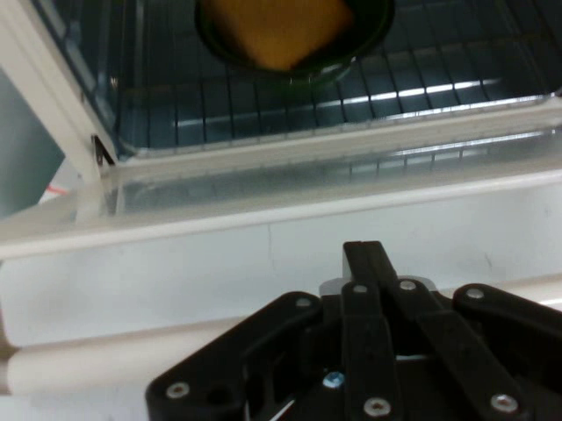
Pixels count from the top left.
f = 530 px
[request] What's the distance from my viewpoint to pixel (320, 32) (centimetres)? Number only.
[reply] 41.7
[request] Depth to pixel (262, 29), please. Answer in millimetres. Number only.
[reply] 408
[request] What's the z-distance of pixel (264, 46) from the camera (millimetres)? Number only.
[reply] 409
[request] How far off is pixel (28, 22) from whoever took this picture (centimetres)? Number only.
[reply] 30.1
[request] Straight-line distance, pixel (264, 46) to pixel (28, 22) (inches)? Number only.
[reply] 6.7
